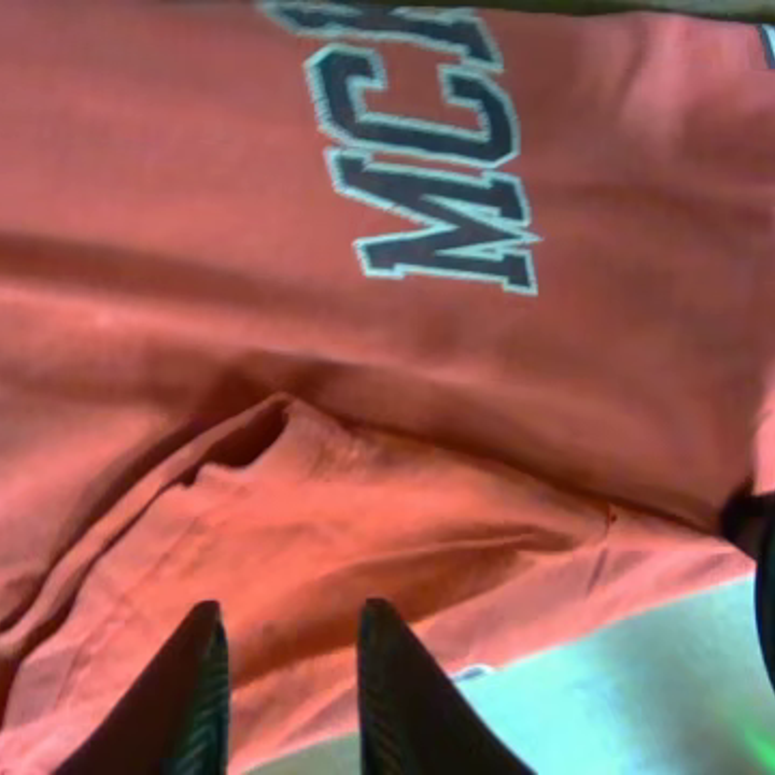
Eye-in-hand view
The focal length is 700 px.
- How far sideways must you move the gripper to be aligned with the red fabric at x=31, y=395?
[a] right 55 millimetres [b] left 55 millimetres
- b
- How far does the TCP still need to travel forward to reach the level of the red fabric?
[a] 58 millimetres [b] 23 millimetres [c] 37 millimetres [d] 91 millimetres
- a
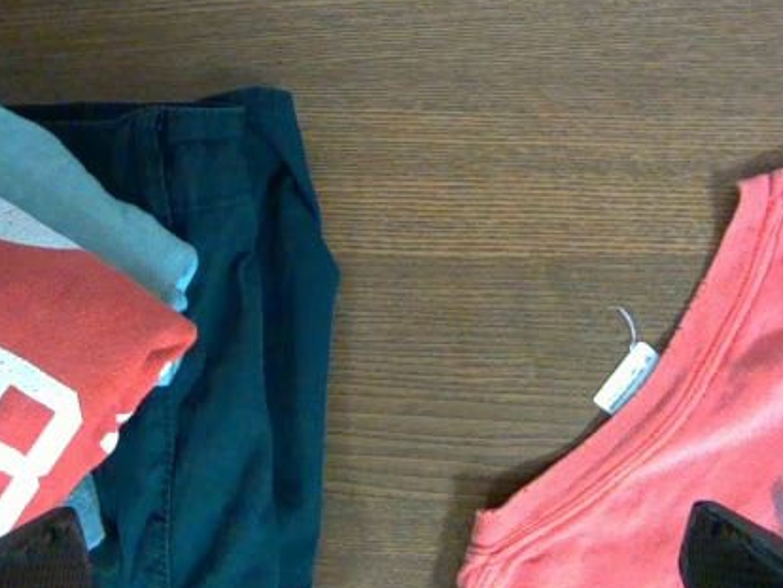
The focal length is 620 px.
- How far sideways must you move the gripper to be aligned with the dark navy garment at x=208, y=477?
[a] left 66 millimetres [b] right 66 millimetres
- a
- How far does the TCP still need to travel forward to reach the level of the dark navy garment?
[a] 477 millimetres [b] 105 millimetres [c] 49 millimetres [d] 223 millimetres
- b
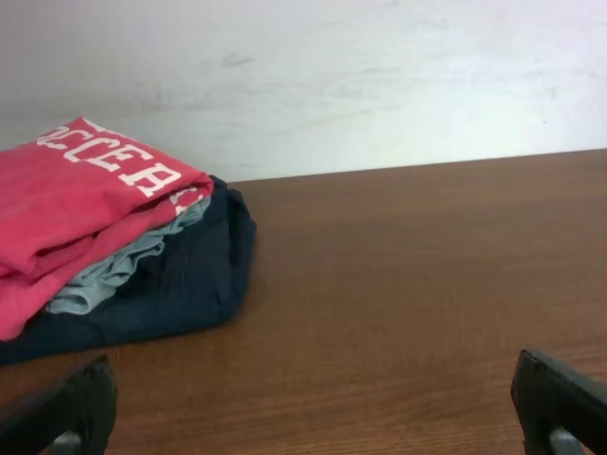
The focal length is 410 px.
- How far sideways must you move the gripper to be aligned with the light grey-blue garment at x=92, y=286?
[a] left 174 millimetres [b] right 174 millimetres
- a
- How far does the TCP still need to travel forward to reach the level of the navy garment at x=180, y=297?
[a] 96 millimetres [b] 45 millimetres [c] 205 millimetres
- c
